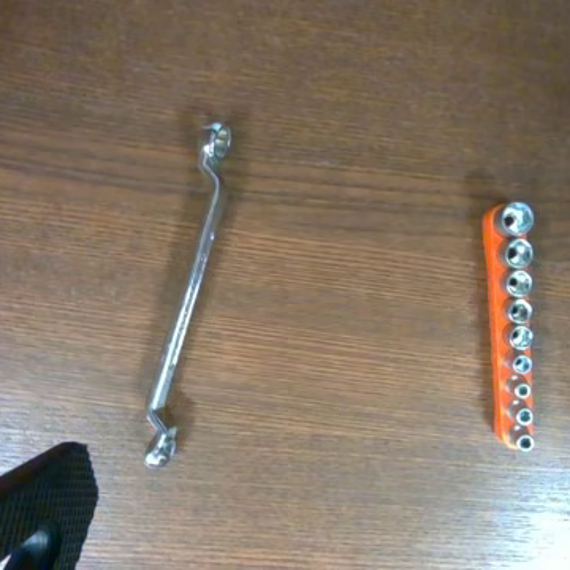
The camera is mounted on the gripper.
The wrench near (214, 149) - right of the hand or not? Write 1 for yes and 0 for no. 0
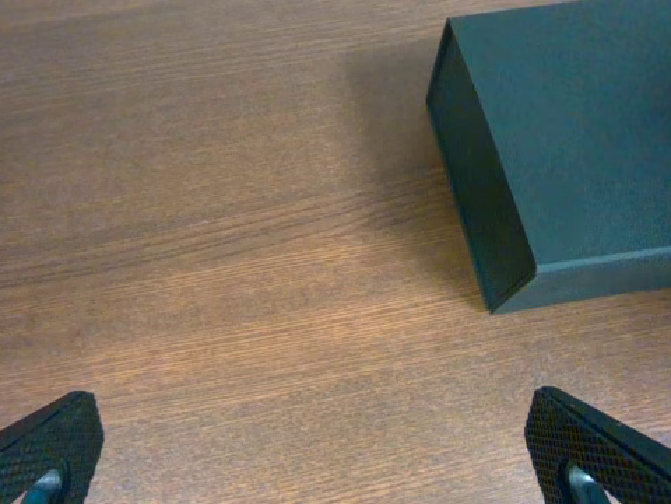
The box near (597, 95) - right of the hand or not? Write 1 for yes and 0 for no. 1
